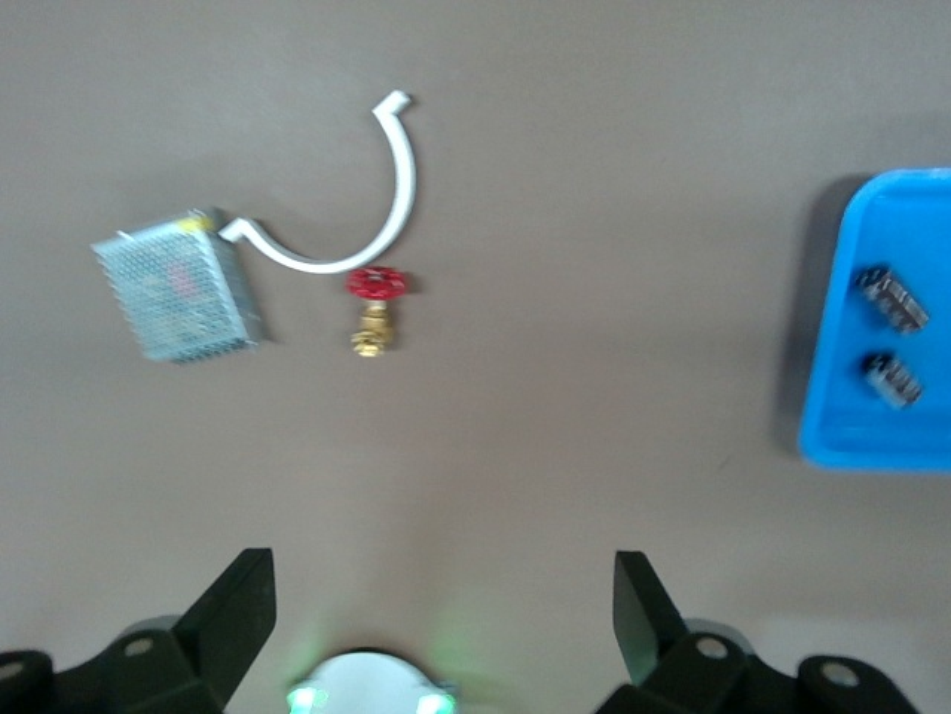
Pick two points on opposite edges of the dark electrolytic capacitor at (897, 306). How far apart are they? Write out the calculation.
Real size ≈ 6.5 cm
Opposite edges: (867, 269), (916, 329)
Size in the image = sqrt((916 - 867)^2 + (329 - 269)^2) = 77 px
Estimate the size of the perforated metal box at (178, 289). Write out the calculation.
Real size ≈ 12.1 cm
Opposite edges: (155, 225), (204, 358)
Size in the image = sqrt((204 - 155)^2 + (358 - 225)^2) = 142 px
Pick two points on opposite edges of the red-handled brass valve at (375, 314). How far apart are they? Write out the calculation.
Real size ≈ 7.9 cm
Opposite edges: (375, 267), (375, 356)
Size in the image = 356 - 267 = 89 px
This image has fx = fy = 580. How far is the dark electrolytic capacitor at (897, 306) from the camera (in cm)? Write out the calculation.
Depth = focal length * real size / size in the image = 580 * 6.5 / 77 = 49.0 cm
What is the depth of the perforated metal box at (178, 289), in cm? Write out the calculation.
Depth = focal length * real size / size in the image = 580 * 12.1 / 142 = 49.4 cm
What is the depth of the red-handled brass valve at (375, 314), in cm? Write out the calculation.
Depth = focal length * real size / size in the image = 580 * 7.9 / 89 = 51.5 cm
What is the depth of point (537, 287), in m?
0.521
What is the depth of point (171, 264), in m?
0.495
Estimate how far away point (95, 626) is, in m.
0.698
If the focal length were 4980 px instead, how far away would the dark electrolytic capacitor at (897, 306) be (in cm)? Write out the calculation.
Depth = focal length * real size / size in the image = 4980 * 6.5 / 77 = 420.4 cm
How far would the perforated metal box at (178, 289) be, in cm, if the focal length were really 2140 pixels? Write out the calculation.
Depth = focal length * real size / size in the image = 2140 * 12.1 / 142 = 182.4 cm
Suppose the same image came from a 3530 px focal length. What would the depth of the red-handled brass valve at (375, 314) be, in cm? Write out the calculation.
Depth = focal length * real size / size in the image = 3530 * 7.9 / 89 = 313.3 cm
